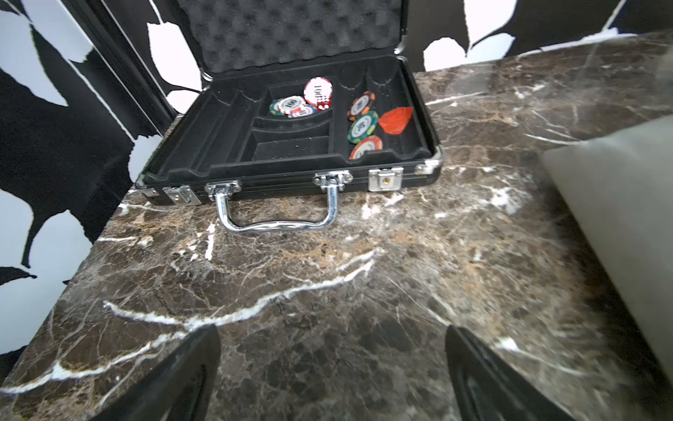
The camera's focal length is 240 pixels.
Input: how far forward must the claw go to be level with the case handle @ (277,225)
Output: roughly 11.7 centimeters
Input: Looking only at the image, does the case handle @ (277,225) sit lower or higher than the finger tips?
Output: higher
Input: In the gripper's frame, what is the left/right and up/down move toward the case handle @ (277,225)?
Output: left: 4.7 centimeters, then down: 2.2 centimeters
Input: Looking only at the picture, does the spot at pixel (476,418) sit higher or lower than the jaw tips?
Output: lower
